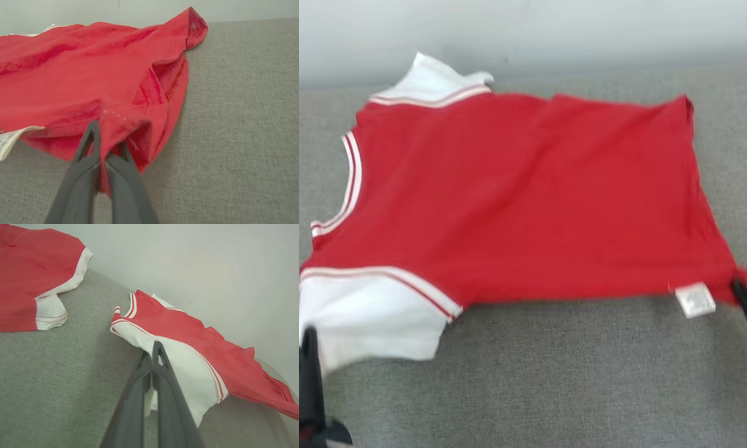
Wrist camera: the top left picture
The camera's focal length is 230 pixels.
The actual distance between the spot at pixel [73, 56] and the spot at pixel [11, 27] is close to 43.7 cm.
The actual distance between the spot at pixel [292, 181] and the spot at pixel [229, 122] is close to 6.1 cm.
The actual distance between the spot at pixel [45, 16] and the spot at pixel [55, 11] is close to 3.7 cm.
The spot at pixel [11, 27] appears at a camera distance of 58.9 cm.
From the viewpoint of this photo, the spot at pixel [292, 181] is 16.5 cm away.
